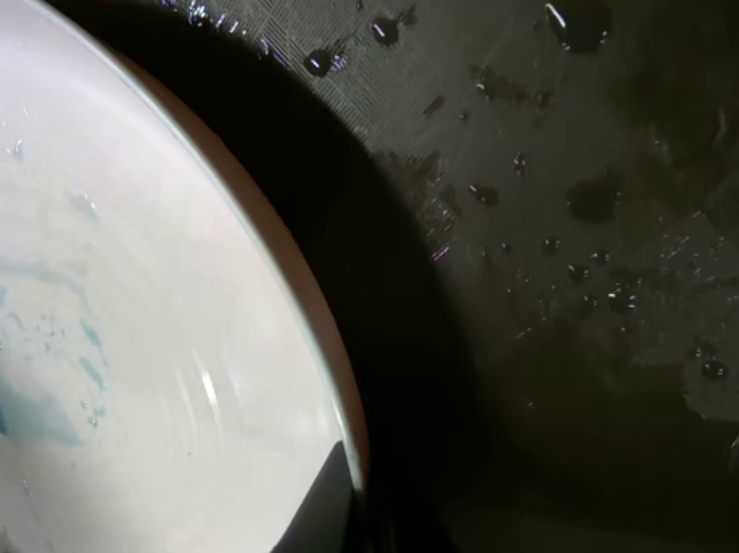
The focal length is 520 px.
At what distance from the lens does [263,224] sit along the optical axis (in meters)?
0.09

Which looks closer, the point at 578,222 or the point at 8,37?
the point at 578,222

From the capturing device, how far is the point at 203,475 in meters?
0.12

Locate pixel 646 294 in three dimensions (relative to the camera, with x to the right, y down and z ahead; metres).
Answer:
(0.039, 0.003, 0.073)

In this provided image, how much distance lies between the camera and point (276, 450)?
0.343 feet

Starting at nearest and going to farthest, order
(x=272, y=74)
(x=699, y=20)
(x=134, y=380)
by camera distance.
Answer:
(x=699, y=20)
(x=272, y=74)
(x=134, y=380)

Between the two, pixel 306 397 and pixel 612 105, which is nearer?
pixel 612 105

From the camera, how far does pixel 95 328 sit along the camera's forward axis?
0.379 feet

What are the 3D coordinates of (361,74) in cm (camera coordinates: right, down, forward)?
(-0.1, -3.1, 7.9)

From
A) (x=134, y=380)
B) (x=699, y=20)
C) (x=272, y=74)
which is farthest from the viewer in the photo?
(x=134, y=380)

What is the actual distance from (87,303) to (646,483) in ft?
0.37

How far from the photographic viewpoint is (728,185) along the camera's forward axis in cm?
6.6

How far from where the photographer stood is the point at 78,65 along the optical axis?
0.312 feet

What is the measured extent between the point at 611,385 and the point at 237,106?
0.246 feet

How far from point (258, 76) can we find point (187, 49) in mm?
15

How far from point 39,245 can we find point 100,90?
4.1 cm

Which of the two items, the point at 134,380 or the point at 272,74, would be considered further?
the point at 134,380

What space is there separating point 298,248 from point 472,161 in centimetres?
3.3

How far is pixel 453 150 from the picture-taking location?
3.04 inches

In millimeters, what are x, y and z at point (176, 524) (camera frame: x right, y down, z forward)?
(-47, 60, 126)

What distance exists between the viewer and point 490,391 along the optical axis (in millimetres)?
87

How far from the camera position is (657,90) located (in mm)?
66

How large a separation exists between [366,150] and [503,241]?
2.6 cm
